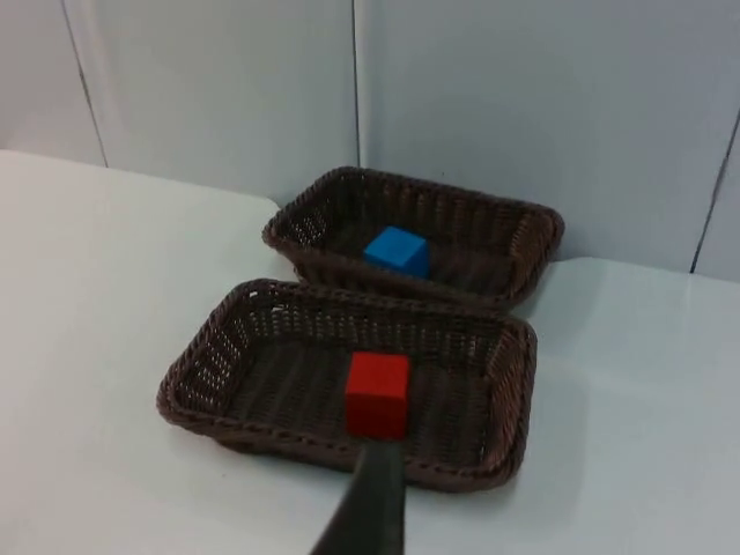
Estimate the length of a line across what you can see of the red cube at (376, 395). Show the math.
Physical size: about 4.8 cm
Endpoints: (345, 394), (405, 397)
Size in pixels = sqrt((405 - 345)^2 + (397 - 394)^2) = 60 px
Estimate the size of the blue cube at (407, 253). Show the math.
Physical size: about 6.2 cm
Endpoints: (372, 241), (428, 260)
Size in pixels = sqrt((428 - 372)^2 + (260 - 241)^2) = 59 px
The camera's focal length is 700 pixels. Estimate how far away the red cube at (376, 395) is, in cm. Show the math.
Distance from the camera = focal length * physical size / size in pixels = 700 * 4.8 / 60 = 56.0 cm
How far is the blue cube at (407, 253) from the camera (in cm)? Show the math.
Distance from the camera = focal length * physical size / size in pixels = 700 * 6.2 / 59 = 73.6 cm
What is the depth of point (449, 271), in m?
0.774
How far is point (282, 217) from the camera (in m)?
0.767
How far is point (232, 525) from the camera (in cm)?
54.0
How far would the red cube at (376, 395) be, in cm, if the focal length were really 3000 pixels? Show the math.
Distance from the camera = focal length * physical size / size in pixels = 3000 * 4.8 / 60 = 240.0 cm
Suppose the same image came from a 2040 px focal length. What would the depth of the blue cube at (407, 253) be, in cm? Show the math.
Distance from the camera = focal length * physical size / size in pixels = 2040 * 6.2 / 59 = 214.4 cm
